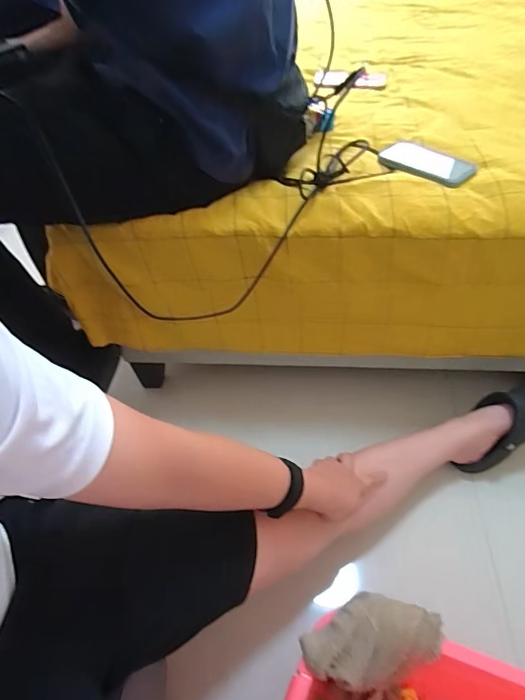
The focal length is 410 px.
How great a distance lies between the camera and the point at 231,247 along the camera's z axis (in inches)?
27.76

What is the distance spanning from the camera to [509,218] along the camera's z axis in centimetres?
64.6

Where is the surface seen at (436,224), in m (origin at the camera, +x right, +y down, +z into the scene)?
(0.260, -0.177, 0.659)

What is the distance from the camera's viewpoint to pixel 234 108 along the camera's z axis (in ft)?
2.16

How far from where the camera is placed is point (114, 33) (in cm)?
67.4

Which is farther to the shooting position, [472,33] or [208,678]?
[472,33]

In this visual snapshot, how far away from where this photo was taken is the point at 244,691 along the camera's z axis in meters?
0.56

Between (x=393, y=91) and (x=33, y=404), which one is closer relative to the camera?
(x=33, y=404)

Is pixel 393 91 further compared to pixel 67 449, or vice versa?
pixel 393 91

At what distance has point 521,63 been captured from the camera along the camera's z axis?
44.77 inches

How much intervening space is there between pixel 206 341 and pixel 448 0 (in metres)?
1.57

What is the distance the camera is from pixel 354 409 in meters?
0.99

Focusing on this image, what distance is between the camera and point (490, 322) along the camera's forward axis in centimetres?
74.1

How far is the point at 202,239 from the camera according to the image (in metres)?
0.70

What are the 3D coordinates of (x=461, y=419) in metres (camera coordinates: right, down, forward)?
(0.371, 0.135, 0.750)

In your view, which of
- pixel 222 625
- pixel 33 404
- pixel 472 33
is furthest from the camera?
pixel 472 33

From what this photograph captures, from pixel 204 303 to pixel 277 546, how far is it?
46.1 cm

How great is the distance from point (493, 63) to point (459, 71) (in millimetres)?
118

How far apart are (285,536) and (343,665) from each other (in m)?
0.16

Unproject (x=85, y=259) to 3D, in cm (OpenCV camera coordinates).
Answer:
(-29.5, -14.1, 73.5)

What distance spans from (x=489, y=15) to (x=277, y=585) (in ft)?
5.94

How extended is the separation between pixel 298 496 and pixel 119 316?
19.67 inches

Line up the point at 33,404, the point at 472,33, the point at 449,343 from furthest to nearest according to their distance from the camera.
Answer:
1. the point at 472,33
2. the point at 449,343
3. the point at 33,404
